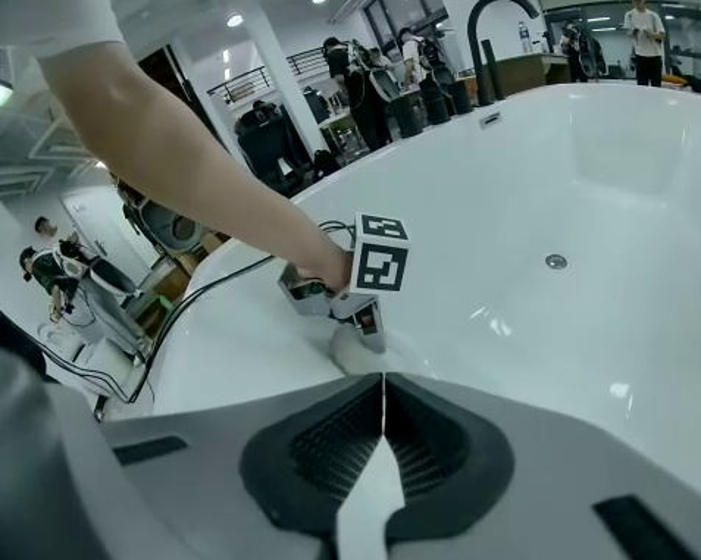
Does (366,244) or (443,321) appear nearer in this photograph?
(366,244)

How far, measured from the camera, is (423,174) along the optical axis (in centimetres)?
39.4

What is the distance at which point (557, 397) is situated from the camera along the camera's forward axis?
0.309m

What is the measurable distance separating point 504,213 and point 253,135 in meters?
1.959

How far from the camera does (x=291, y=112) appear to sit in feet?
7.100

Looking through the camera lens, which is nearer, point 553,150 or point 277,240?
point 277,240

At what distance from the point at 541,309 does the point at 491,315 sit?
13.2 centimetres

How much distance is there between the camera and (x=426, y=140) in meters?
0.379

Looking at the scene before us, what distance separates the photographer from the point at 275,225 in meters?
0.223

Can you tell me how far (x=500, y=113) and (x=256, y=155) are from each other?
1.907 meters

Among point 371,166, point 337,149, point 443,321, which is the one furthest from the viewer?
point 337,149

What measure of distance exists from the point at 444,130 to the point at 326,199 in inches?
12.08

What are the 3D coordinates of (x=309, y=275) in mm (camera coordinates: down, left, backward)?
(-5, 49, -265)

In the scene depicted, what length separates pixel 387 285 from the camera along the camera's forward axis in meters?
0.239

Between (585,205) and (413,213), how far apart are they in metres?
0.774

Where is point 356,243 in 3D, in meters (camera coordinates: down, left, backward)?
(-0.035, -0.005, -0.213)

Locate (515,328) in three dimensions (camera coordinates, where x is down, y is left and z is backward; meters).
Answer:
(0.128, -0.394, -0.450)

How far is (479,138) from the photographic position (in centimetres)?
41.6

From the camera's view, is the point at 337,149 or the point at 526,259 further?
the point at 337,149

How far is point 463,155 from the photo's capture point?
16.27 inches

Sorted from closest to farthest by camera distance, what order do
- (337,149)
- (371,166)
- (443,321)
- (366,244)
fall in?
(366,244)
(371,166)
(443,321)
(337,149)

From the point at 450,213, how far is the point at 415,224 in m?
0.102

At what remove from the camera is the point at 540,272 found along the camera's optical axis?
1.623 ft
